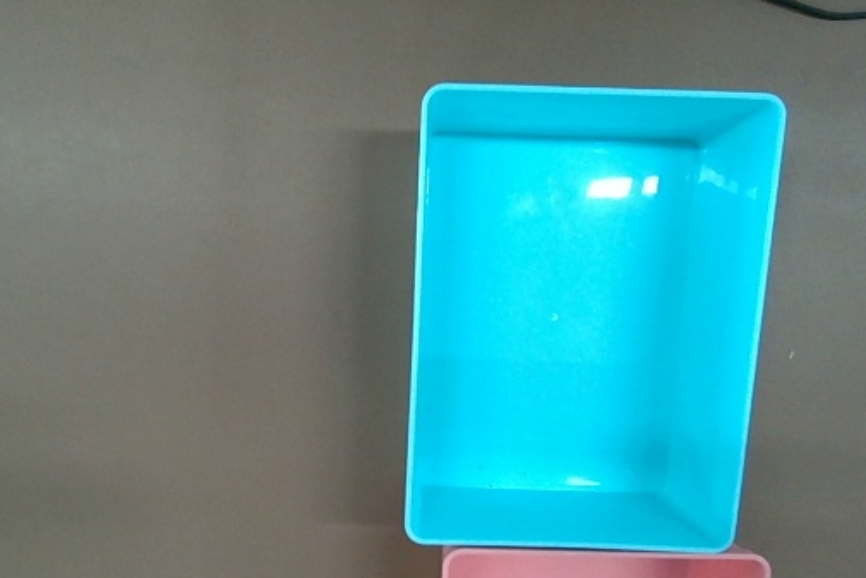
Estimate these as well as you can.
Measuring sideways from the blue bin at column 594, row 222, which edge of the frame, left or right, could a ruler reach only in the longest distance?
left
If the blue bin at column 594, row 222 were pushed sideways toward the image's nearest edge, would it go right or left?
right
